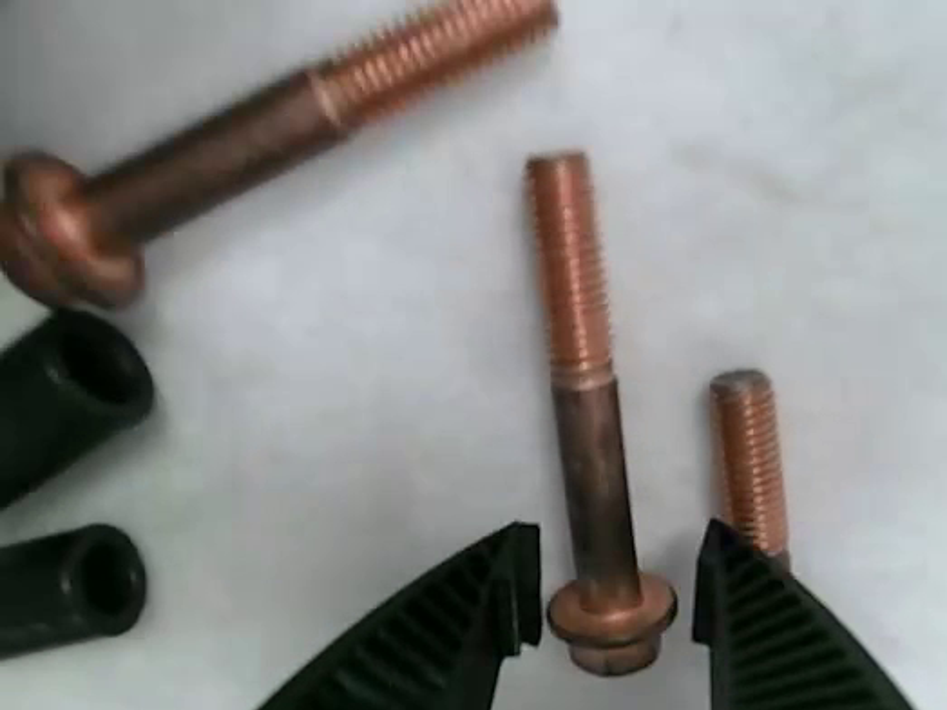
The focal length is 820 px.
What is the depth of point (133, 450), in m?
0.134
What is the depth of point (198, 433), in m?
0.133
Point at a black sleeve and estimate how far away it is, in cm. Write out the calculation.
Pixel: (64, 390)
Edge pixels: (13, 343), (85, 454)
Apparent size = √((85 − 13)² + (454 − 343)²) = 132 px
Physical size ≈ 1.8 cm
Distance from the camera = focal length × physical size / apparent size = 820 × 1.8 / 132 = 11.2 cm
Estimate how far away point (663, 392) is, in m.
0.130
